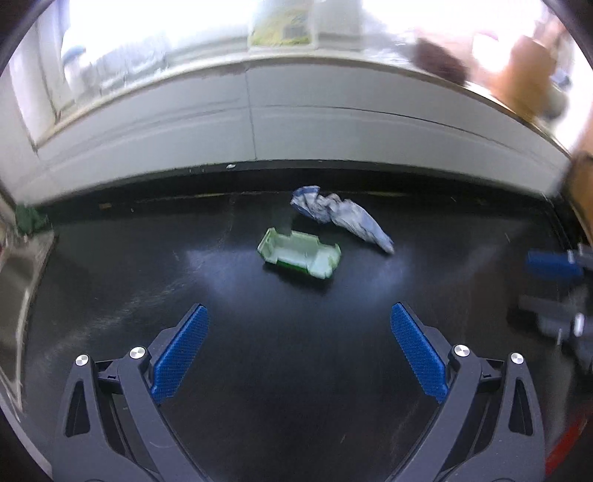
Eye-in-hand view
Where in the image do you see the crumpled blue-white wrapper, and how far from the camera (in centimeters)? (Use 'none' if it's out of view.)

column 341, row 217, 25.1 centimetres

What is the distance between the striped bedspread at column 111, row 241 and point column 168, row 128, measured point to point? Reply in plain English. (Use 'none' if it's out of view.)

none

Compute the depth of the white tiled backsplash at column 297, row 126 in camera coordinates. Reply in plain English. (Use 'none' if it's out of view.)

Maybe 24.0 centimetres.

